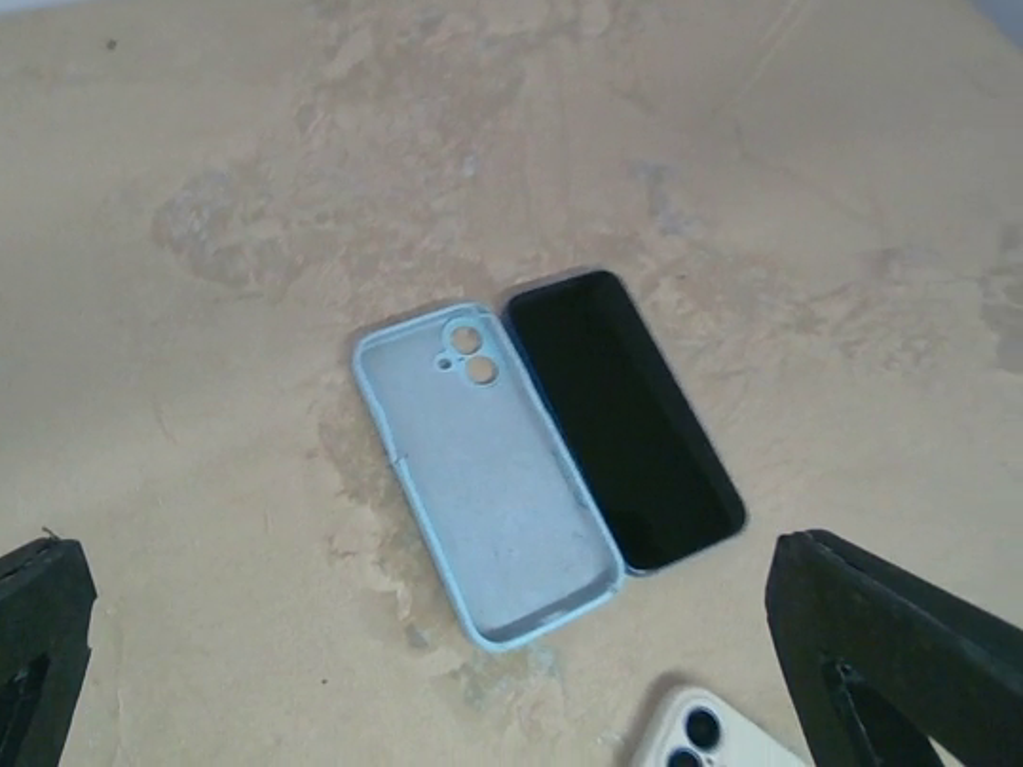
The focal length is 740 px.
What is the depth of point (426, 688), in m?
0.30
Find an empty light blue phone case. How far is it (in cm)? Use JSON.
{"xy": [486, 471], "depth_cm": 34.9}
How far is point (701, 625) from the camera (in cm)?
33.2
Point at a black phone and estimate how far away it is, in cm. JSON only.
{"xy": [625, 418], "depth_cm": 36.8}
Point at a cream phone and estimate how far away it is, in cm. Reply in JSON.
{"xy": [718, 735], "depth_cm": 30.9}
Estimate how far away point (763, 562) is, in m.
0.35
